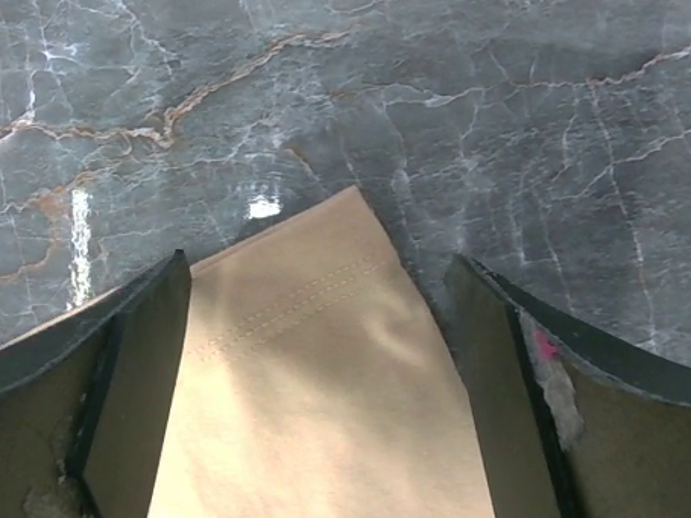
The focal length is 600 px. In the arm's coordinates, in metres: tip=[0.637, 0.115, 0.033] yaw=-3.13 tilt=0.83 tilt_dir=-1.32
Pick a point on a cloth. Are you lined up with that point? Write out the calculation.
Cloth: pixel (321, 429)
Spot straight below the gripper: (332, 260)
Error right in the picture ≈ -0.004 m
Error up in the picture ≈ -0.049 m
Picture right, in the arm's axes = (cos(yaw), sin(yaw)) = (cos(-3.13), sin(-3.13)) = (-1.000, -0.012)
Picture up, in the arm's axes = (-sin(yaw), cos(yaw)) = (0.012, -1.000)
Move = error right · picture right + error up · picture up = -0.004 · (-1.000, -0.012) + (-0.049) · (0.012, -1.000) = (0.003, 0.049) m
Goal = tip + move = (0.637, 0.115) + (0.003, 0.049) = (0.640, 0.164) m
Distance to move = √(0.003² + 0.049²) = 0.049 m
Lined up (within 0.02 m)? 0.049 ≥ 0.02, so no
